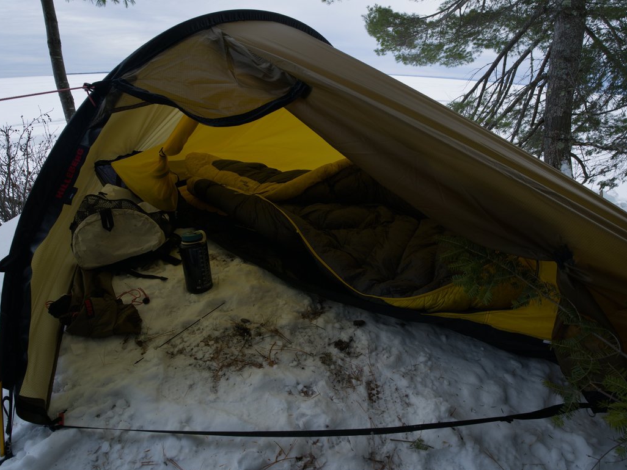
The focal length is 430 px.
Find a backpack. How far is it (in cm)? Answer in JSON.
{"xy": [119, 231], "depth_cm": 165.1}
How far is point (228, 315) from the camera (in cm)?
150.7
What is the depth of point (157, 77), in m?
1.270
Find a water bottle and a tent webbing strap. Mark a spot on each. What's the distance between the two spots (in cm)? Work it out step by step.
Water bottle: at (195, 262), depth ≈ 155.2 cm
Tent webbing strap: at (346, 433), depth ≈ 107.1 cm
Gap in the image plane ≈ 64.2 cm
Depth gap = 155.2 - 107.1 = 48.1 cm
Straight-line distance = √(gap in the image plane² + depth gap²) = √(64.2² + 48.1²) = 80.2 cm
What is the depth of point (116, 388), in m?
1.217
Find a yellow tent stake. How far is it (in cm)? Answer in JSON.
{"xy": [0, 419], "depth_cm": 107.8}
